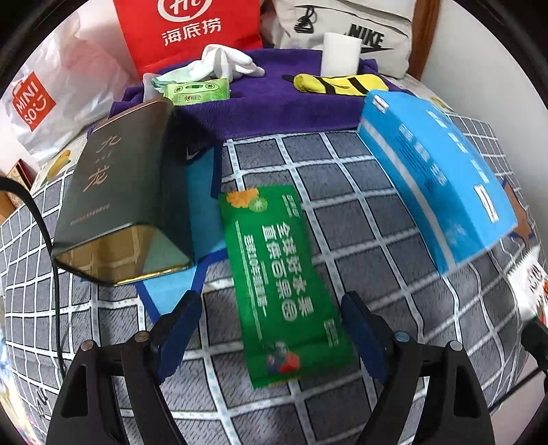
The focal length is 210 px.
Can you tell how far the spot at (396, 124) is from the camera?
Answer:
I'd estimate 121 mm.
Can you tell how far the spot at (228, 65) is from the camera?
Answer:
I'd estimate 202 mm.
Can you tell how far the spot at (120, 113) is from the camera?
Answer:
I'd estimate 113 mm.
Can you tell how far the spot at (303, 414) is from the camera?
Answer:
I'd estimate 85 mm.
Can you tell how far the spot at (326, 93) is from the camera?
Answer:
I'd estimate 172 mm.
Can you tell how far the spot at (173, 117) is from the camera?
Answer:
I'd estimate 125 mm.
